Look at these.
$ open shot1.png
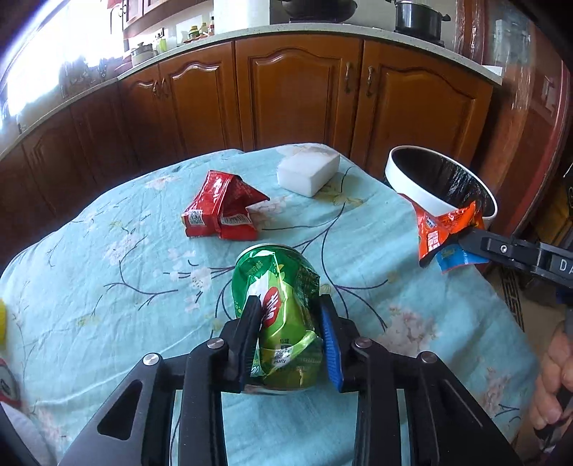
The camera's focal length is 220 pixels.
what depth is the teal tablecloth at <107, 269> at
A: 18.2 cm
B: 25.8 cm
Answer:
A
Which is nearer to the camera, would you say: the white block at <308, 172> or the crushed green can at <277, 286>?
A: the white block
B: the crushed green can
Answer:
B
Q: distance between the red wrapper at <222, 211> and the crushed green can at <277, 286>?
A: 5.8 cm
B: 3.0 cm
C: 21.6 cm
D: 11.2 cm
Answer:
D
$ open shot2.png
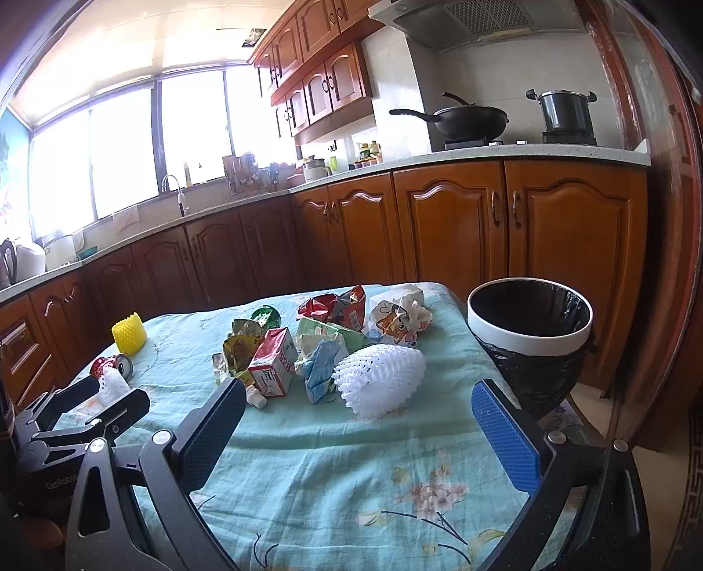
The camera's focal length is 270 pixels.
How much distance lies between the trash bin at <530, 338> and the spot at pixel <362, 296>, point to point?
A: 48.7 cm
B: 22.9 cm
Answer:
B
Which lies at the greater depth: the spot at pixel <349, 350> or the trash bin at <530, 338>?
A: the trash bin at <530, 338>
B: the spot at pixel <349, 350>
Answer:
B
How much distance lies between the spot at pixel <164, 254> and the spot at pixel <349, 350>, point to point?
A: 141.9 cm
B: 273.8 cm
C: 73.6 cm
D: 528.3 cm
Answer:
A
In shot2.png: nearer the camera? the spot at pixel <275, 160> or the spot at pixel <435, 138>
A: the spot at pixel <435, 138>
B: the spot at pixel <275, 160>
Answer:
A
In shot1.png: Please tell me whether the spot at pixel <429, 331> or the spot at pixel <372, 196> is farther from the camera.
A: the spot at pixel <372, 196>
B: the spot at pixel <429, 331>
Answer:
A
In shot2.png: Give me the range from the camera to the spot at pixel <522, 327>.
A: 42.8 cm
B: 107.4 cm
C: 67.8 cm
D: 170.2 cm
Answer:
A
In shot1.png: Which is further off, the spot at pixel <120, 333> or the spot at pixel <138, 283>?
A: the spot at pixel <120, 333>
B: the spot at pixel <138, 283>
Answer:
B
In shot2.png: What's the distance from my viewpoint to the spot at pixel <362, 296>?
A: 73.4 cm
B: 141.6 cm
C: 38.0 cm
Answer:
C
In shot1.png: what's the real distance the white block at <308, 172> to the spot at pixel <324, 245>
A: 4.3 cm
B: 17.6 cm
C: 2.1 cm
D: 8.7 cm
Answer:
D
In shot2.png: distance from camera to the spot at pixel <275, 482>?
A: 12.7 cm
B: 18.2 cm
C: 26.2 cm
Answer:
B
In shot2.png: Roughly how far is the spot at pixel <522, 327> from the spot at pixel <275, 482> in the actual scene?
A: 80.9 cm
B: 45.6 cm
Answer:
B
